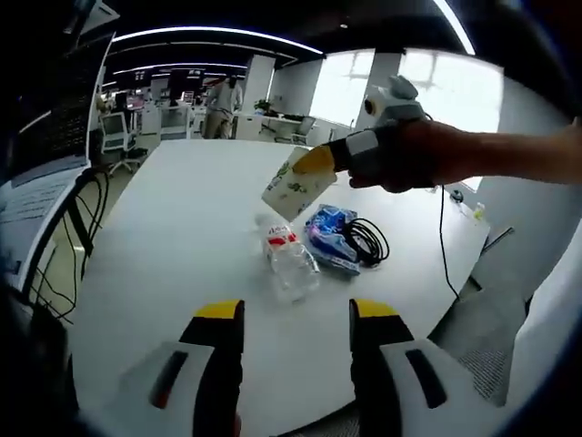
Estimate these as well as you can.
[request] Quick one: depth of the point at (x=305, y=97) in centimetres?
[reply] 447.4 cm
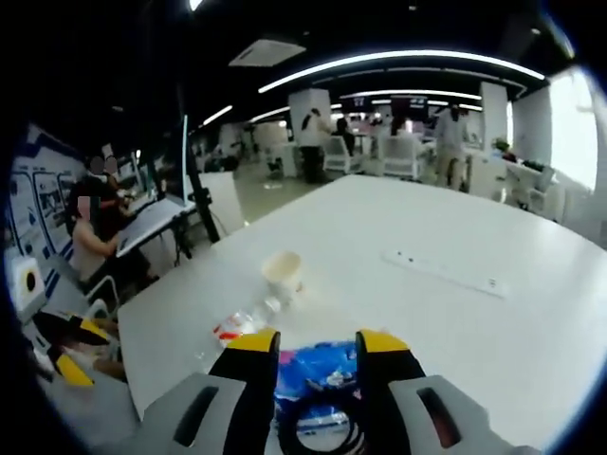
[request] Quick one: depth of the point at (x=413, y=345) in centimetres?
[reply] 23.5 cm
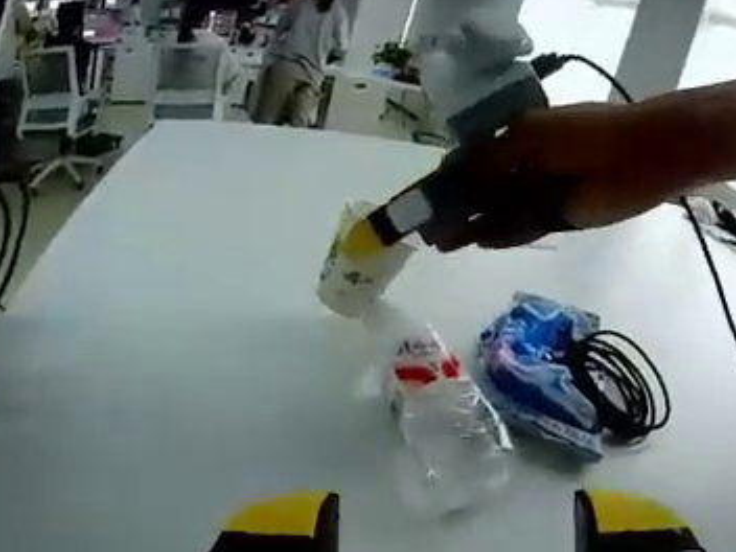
[request] Quick one: depth of the point at (x=433, y=402) in centimetres?
[reply] 26.2 cm
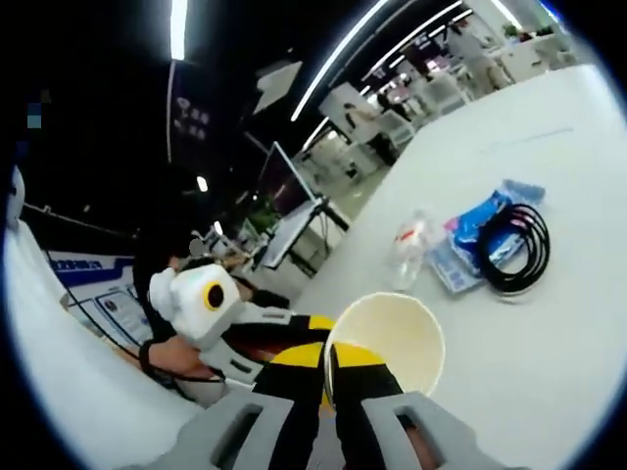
[request] Quick one: depth of the point at (x=361, y=68) in centimetres?
[reply] 328.9 cm
